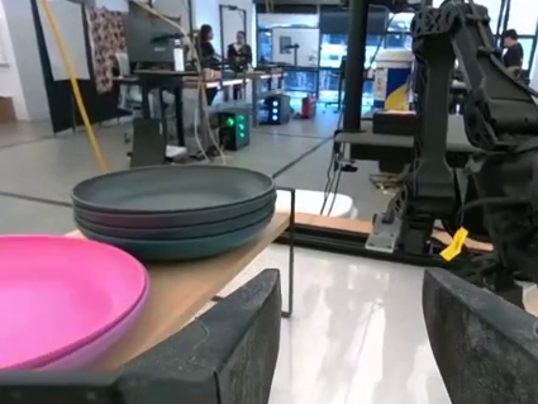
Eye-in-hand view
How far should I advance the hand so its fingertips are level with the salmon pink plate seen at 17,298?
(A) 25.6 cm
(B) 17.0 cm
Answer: B
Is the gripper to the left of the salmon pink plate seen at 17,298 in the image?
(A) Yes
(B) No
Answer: B
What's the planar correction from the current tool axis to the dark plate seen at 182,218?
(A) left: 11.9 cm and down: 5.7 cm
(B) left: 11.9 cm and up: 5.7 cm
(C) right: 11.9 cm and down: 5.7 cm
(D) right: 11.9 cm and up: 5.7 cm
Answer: A
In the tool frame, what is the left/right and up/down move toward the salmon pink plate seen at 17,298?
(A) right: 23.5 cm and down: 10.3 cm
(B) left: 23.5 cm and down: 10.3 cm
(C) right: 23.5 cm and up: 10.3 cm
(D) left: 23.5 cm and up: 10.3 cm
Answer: B
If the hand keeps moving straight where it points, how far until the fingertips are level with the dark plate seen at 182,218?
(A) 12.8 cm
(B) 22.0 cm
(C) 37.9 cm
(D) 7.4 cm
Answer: B
